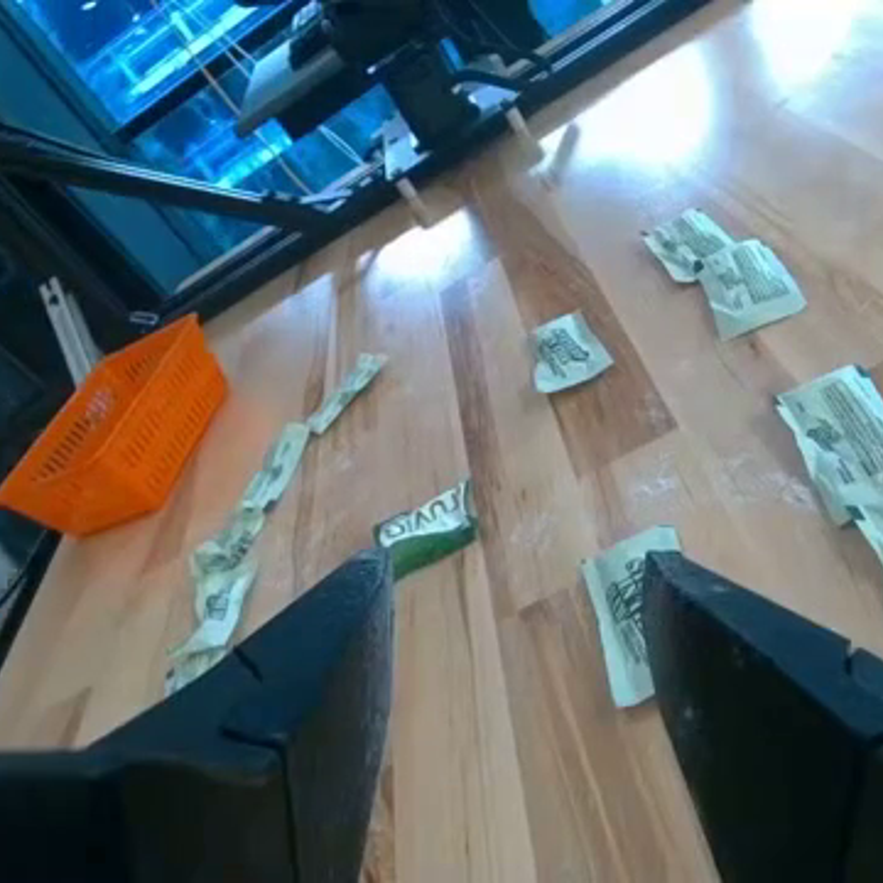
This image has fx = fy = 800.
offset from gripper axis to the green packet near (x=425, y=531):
left: 2.1 centimetres and down: 9.5 centimetres
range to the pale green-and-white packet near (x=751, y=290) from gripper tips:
26.7 centimetres
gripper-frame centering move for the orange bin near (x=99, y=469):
left: 21.9 centimetres and down: 12.4 centimetres
